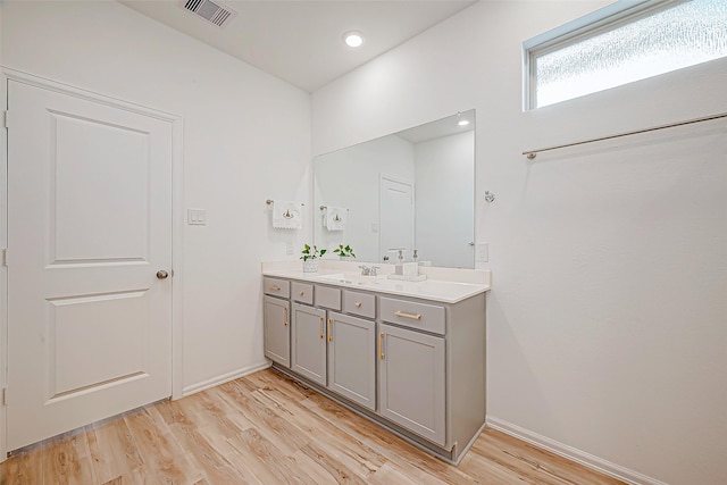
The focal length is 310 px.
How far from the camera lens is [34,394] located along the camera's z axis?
1684 millimetres

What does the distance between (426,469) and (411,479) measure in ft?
0.35

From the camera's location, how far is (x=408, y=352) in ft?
5.51

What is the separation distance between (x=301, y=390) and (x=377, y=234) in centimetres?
134

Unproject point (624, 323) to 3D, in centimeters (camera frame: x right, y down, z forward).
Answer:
(123, 38, 147)

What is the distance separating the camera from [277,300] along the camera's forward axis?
2564mm

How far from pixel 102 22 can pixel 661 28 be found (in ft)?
10.0

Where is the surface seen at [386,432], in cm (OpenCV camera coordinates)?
(14, 112, 183)

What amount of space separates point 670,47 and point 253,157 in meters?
2.66

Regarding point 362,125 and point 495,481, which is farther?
point 362,125

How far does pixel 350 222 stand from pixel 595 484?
226 centimetres

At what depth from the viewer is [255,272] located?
2.67 metres

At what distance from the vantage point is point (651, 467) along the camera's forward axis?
1400mm

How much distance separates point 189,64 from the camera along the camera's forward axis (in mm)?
2289

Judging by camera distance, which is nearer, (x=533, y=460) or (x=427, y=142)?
(x=533, y=460)

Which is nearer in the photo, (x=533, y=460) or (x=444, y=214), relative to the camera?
(x=533, y=460)

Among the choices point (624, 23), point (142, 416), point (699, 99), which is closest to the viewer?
point (699, 99)

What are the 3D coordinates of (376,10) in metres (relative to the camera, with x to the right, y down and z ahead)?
(0.09, -1.51, 2.03)

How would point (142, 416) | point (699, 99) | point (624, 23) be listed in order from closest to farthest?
point (699, 99)
point (624, 23)
point (142, 416)

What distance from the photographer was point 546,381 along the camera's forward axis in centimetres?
169

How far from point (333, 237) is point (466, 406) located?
69.9 inches

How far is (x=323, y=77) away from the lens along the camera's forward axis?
9.29 ft

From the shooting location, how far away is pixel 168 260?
2168 millimetres
